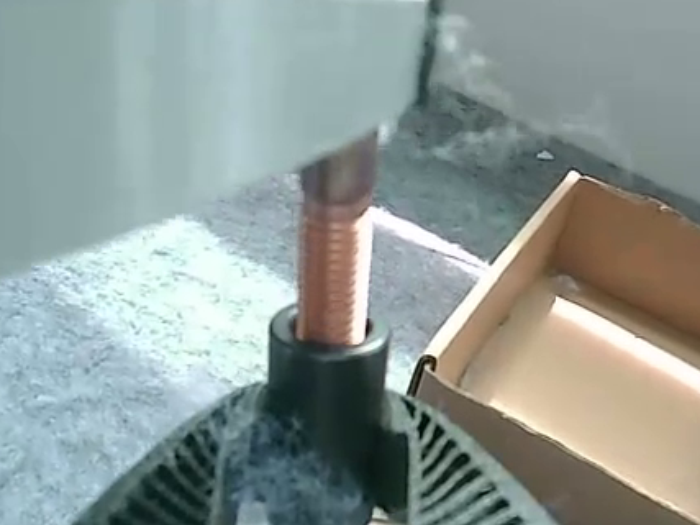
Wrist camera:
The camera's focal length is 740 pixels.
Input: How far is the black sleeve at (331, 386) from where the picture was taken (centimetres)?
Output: Roughly 10 cm.
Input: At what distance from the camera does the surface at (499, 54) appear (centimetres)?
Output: The depth is 47 cm.
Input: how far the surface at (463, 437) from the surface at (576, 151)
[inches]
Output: The distance is about 15 in.
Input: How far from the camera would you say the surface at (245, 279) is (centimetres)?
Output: I'd estimate 31 cm.
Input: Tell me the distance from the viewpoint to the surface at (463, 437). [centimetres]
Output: Looks like 11 cm.
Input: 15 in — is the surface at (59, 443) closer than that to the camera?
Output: Yes.
